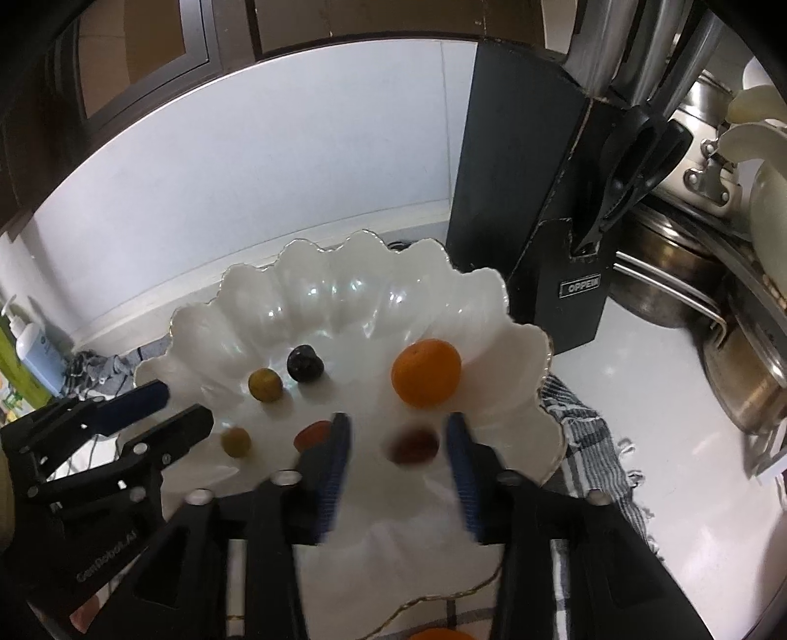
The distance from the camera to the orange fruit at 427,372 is 0.18 m.
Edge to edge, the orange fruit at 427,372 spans 0.05 m.
